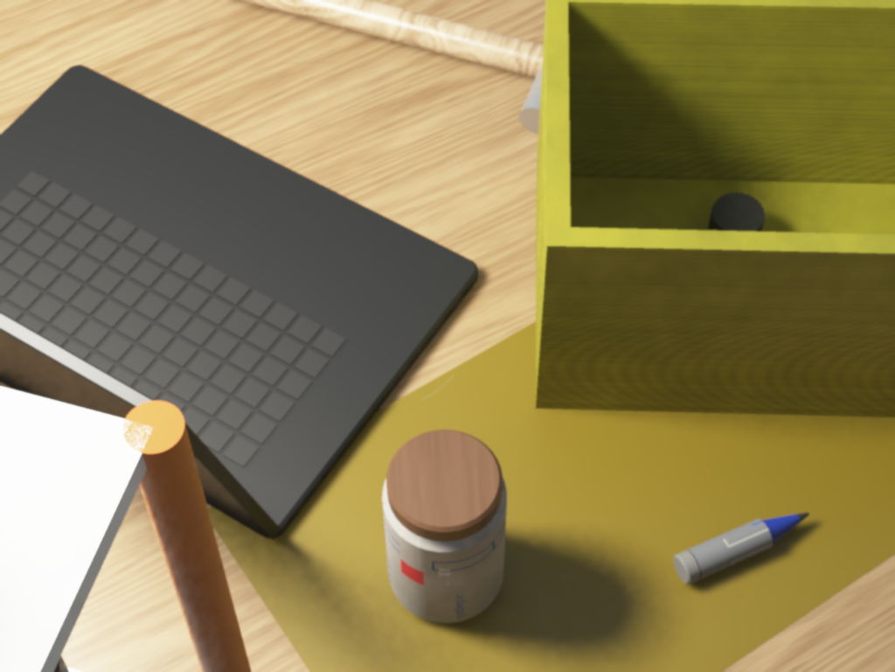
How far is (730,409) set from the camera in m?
1.036

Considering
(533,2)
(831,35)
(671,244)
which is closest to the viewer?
(671,244)

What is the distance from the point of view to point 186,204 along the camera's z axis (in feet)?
3.682

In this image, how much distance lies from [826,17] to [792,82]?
0.059 meters

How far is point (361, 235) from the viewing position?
1106mm

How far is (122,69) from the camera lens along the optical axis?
3.969 ft

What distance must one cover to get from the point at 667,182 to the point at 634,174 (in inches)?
0.94

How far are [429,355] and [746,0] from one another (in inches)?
11.73

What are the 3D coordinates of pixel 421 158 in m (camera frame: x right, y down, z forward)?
(-0.018, -0.125, 1.160)

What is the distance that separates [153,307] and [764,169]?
424mm

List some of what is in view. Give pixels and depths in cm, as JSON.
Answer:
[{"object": "jar", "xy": [445, 525], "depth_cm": 86.6}, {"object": "laptop", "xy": [206, 290], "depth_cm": 108.2}]

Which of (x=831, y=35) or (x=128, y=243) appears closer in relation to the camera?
(x=831, y=35)

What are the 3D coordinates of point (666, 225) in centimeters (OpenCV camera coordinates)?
(14.9, -7.5, 112.1)

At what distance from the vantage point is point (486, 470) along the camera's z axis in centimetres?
88.5

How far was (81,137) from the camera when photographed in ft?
3.794

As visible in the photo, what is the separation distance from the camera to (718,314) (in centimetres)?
95.1

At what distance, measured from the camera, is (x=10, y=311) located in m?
1.072

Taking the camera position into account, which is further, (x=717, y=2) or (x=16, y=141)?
(x=16, y=141)
